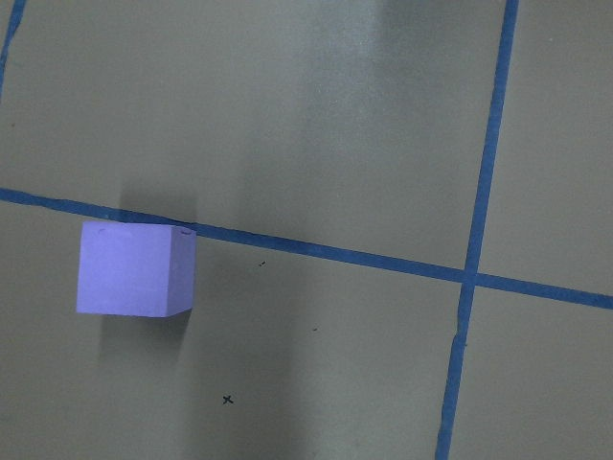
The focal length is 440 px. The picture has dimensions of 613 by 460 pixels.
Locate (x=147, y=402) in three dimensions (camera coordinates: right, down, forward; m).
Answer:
(-0.121, 0.133, 0.337)

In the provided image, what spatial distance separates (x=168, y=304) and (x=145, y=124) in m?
0.152

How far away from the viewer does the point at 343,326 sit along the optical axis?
1.113ft

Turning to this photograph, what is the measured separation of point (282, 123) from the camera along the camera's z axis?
1.151 feet

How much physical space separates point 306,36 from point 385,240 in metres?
0.174

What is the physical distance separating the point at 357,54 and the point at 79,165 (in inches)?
9.35

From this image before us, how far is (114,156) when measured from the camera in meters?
0.350

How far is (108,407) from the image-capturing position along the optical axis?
33.7cm

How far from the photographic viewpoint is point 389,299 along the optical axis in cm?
34.0

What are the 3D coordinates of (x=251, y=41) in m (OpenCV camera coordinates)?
(-0.045, -0.150, 0.356)

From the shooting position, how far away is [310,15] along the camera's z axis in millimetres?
357

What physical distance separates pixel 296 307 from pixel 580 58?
11.78 inches

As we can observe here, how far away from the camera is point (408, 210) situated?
345mm

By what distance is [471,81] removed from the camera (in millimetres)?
351

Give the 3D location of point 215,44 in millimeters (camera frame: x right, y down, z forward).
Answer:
(-74, -148, 356)

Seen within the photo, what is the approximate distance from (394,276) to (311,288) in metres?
0.064

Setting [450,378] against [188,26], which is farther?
[188,26]

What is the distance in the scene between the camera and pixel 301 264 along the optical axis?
0.343 metres

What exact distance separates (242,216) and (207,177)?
4.1 centimetres
